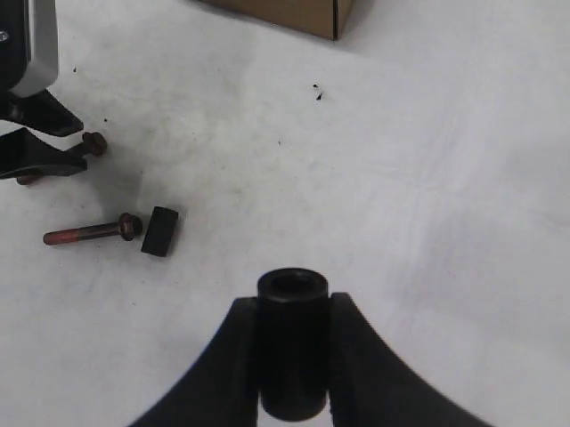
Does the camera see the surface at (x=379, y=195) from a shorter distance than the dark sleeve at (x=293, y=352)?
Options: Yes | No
No
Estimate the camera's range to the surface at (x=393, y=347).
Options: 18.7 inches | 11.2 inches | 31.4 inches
11.2 inches
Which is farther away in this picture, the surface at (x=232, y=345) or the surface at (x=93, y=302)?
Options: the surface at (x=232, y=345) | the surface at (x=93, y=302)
the surface at (x=93, y=302)
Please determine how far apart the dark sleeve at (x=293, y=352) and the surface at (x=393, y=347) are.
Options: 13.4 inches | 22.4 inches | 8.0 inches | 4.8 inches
8.0 inches
